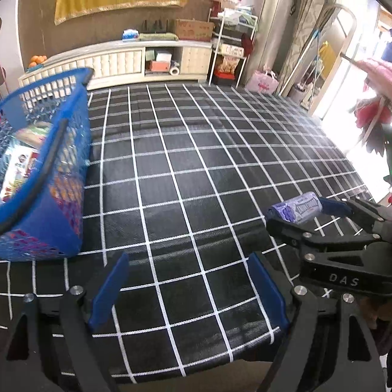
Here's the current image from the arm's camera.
> The black grid-patterned worktop near (185,169) closer than 34 cm to the lens?
a. No b. Yes
b
> which of the spot at (68,182) and the spot at (203,80) does the camera see from farther away
a. the spot at (203,80) b. the spot at (68,182)
a
> Quick check: how far is the spot at (242,316) from the black grid-patterned worktop near (185,169)?
a. 34.4 cm b. 57.6 cm c. 12.3 cm d. 20.6 cm
d
